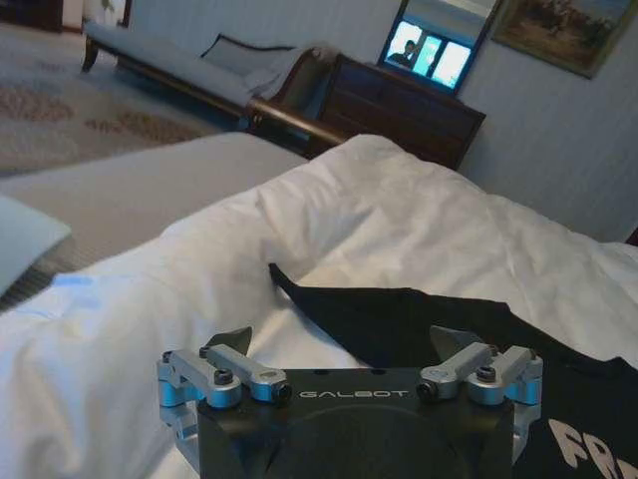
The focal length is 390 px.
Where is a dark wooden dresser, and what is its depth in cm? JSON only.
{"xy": [369, 99], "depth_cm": 290.3}
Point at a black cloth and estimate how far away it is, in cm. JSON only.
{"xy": [583, 436], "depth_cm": 38.2}
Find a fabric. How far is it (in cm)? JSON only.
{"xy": [369, 215], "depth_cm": 70.3}
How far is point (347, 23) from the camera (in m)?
3.21
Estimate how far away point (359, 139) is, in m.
1.34
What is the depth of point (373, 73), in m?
2.84
